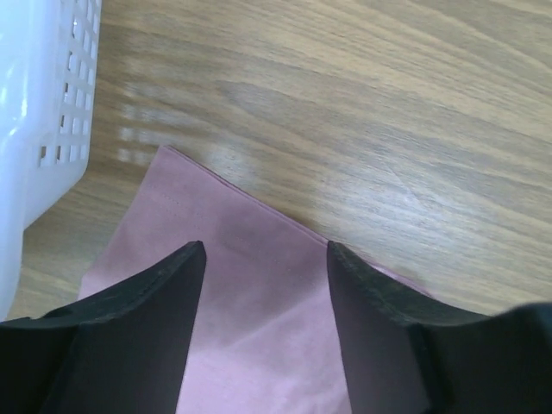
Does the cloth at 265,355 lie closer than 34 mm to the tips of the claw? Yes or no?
no

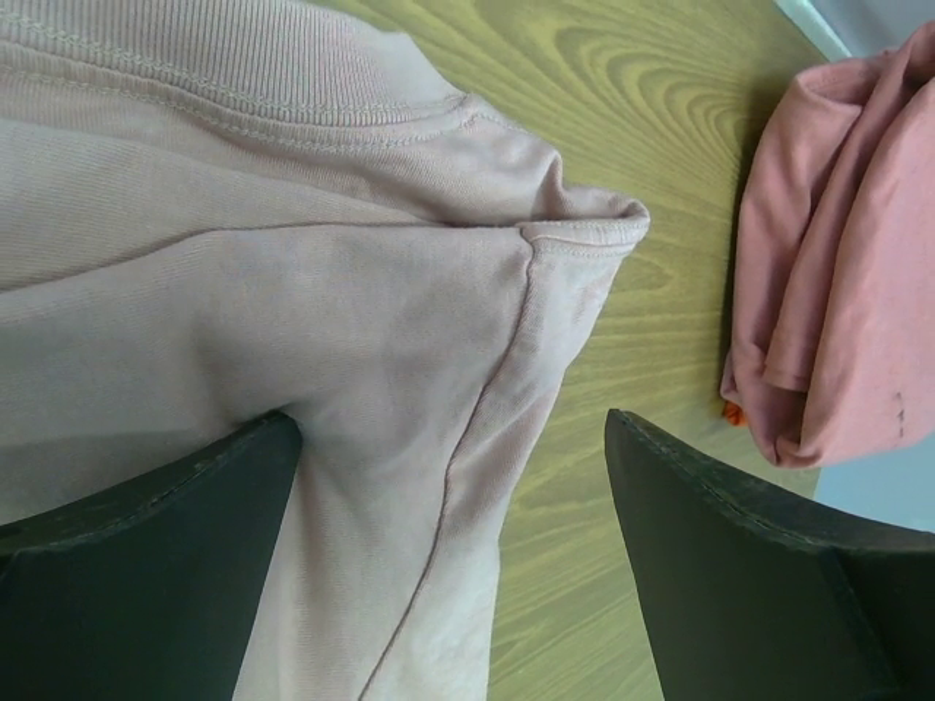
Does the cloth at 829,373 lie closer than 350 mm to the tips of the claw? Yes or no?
yes

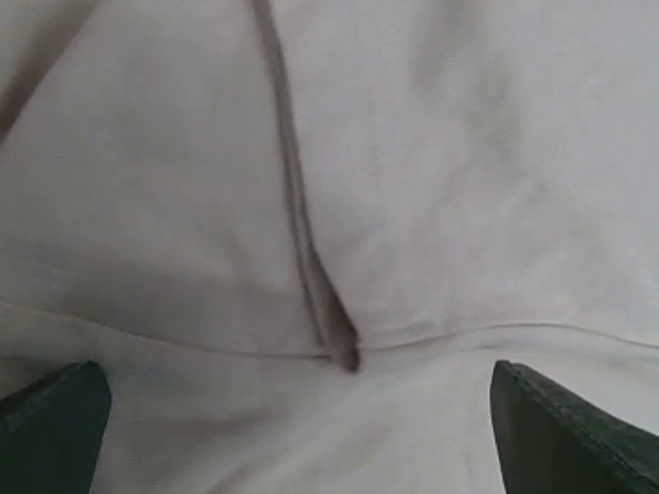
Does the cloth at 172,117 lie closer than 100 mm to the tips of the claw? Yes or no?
yes

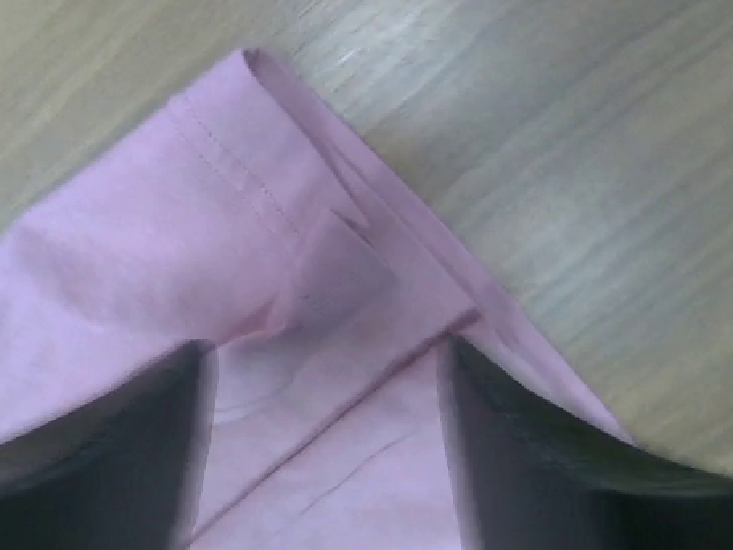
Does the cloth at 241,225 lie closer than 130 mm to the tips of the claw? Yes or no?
yes

